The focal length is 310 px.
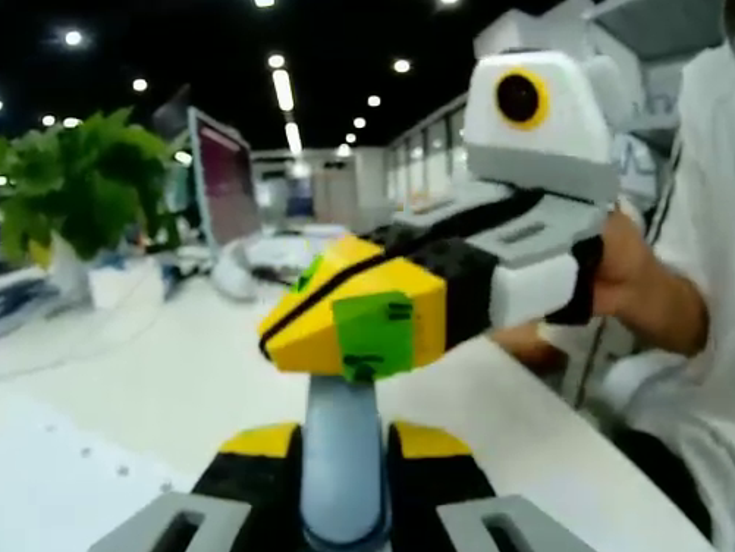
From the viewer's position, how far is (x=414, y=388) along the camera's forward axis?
0.174m

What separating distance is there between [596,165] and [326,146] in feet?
21.474

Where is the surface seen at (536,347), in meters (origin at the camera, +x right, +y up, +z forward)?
(0.279, -0.115, 0.454)

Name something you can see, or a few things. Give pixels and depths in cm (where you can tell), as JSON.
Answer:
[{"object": "white bench", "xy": [181, 373], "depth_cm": 17.4}, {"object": "green block", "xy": [376, 331], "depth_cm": 7.6}, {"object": "green potted plant", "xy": [71, 197]}, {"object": "pale grey-blue upright handle", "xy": [345, 470], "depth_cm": 7.0}, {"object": "monitor", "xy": [222, 179], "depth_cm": 48.4}]

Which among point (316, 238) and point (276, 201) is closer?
point (316, 238)

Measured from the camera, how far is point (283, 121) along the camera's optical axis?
17.001 feet

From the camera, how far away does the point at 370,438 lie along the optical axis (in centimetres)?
7.8

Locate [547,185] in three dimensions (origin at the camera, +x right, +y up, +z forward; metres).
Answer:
(0.082, 0.041, 0.120)

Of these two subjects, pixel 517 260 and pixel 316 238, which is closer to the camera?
pixel 517 260

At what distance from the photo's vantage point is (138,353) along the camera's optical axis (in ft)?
0.631

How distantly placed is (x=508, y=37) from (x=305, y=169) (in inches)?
186.74

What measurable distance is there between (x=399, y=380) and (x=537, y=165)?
0.142m

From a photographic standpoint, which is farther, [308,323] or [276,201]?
[276,201]

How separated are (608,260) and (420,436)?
12.6 cm

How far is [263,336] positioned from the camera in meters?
0.085

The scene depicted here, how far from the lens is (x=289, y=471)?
3.06 inches

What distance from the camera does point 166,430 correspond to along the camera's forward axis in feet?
0.390

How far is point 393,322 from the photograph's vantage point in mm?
75
